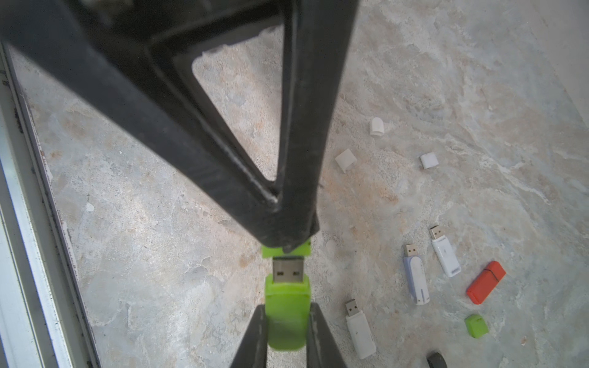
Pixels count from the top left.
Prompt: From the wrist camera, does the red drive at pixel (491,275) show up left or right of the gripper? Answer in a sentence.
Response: The red drive at pixel (491,275) lies to the gripper's right.

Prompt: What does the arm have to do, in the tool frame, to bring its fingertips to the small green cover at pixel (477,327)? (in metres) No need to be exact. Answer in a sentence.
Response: Move 0.21 m to the right, 0.14 m down and 0.08 m forward.

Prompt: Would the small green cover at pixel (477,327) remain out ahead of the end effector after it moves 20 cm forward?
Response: no

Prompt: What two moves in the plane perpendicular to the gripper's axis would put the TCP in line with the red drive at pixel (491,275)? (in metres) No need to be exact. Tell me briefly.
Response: Shift 0.24 m to the right and 0.10 m down.

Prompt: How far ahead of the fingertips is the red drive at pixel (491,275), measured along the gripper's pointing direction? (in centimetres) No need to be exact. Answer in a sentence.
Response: In the pointing direction, the distance still to close between the jaws and the red drive at pixel (491,275) is 12 cm.

